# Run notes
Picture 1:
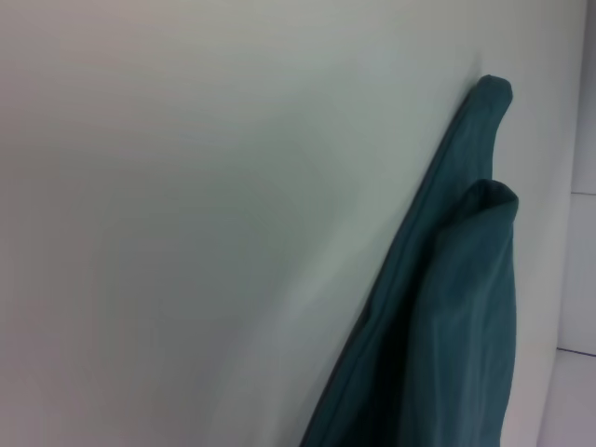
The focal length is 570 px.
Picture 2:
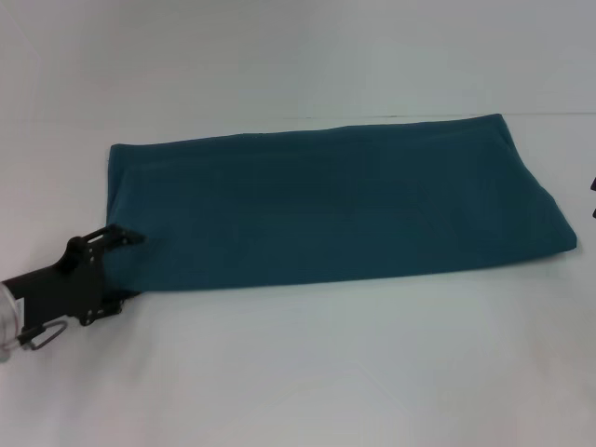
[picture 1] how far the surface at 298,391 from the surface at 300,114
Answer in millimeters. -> Around 80mm, point to point.
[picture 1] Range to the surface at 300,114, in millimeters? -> Around 145mm.
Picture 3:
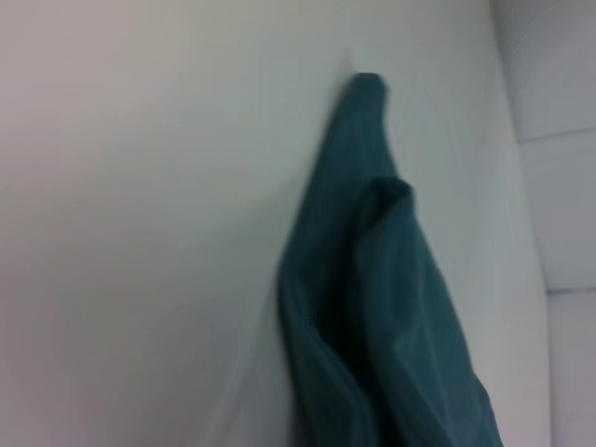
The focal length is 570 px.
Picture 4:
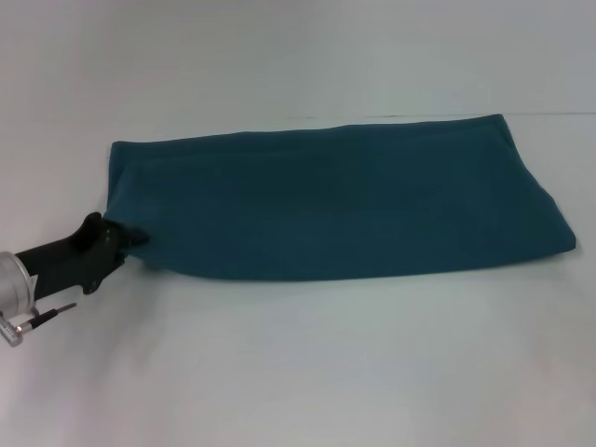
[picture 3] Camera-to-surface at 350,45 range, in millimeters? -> Roughly 299mm from the viewpoint.
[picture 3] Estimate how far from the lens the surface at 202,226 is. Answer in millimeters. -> Depth: 173mm.
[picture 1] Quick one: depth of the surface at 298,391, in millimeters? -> I'd say 167mm.
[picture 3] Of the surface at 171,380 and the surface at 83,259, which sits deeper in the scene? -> The surface at 171,380 sits farther back.
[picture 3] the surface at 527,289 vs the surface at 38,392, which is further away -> I'd go with the surface at 527,289.
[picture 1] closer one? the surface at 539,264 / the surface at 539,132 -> The surface at 539,132, I think.
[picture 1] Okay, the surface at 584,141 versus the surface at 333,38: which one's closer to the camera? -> The surface at 333,38, it seems.
